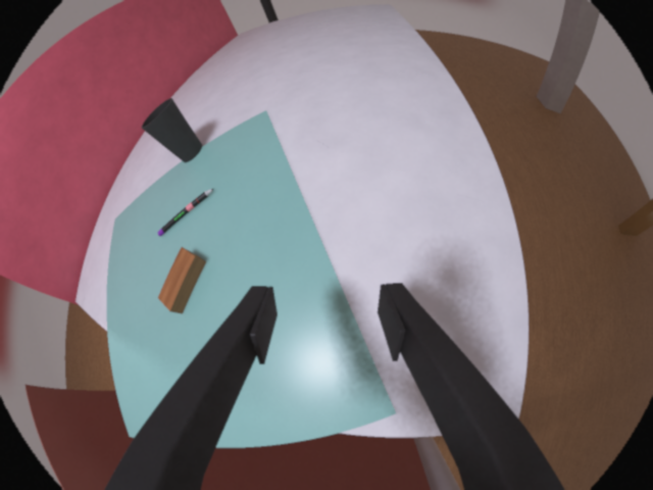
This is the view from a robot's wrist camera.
Prompt: which is deeper the spot at (387, 240) or the cup near (172, 131)
Response: the cup near (172, 131)

Prompt: How far back from the lens is the pen near (184, 211)? A rough figure will do.
Response: about 28 cm

Prompt: Tell me the distance between the camera and the spot at (119, 105). A rough figure will do.
Response: about 41 cm

Prompt: Tell me the distance from the viewpoint to the spot at (397, 231). A rough figure will do.
Response: about 21 cm

Prompt: Tell me the distance between the pen near (184, 211) and the block near (181, 281). A rough figure will do.
Response: about 12 cm

